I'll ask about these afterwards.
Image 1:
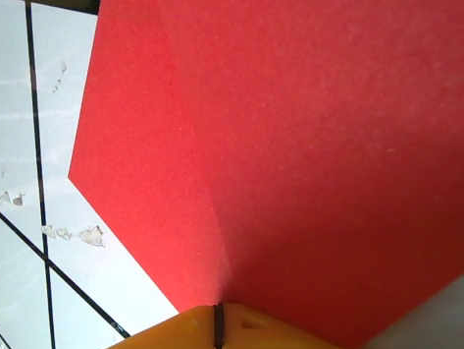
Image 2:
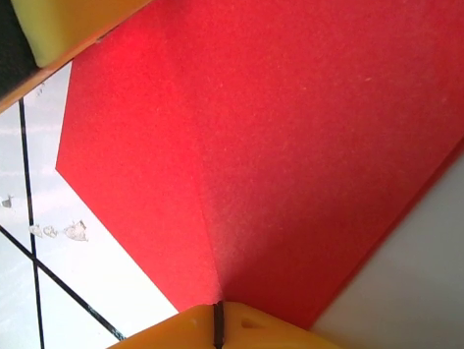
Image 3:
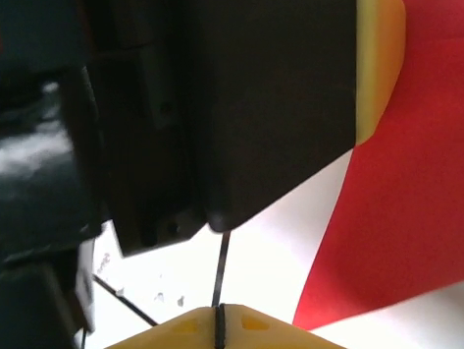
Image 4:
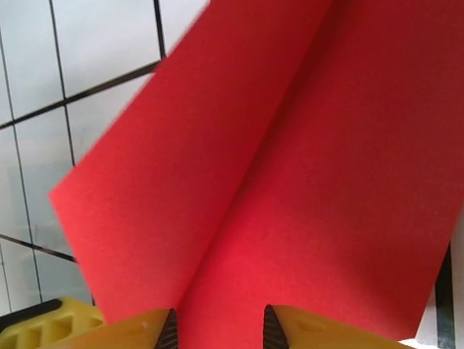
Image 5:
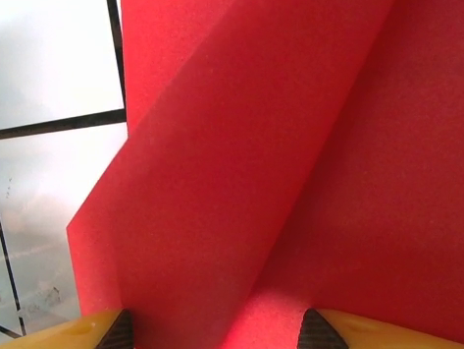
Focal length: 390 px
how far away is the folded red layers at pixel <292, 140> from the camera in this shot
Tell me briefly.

About 0.079 m from the camera.

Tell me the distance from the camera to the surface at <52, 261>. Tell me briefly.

0.153 m, roughly.

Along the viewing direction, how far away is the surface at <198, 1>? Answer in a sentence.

It's roughly 0.090 m from the lens.

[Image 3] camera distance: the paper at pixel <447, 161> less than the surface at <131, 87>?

No.

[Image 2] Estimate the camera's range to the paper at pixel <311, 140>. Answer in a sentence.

Its depth is about 0.070 m.

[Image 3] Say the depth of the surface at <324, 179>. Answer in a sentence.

The camera is 0.124 m from the surface at <324, 179>.

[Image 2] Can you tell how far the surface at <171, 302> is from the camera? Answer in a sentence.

The camera is 0.107 m from the surface at <171, 302>.

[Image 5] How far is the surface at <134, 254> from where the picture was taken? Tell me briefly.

About 0.091 m from the camera.

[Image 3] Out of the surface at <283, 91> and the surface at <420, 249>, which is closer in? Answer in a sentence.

The surface at <283, 91> sits closer.

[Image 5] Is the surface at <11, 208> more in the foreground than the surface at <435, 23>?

No.

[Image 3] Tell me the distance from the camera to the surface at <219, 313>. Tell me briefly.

Looks like 0.083 m.

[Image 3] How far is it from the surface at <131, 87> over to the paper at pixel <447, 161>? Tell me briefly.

Best guess: 0.081 m.

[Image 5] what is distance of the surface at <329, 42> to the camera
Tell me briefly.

0.072 m or so.

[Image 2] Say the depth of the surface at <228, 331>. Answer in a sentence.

It's 0.075 m away.

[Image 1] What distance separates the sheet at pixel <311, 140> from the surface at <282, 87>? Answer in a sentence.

My estimate is 0.011 m.

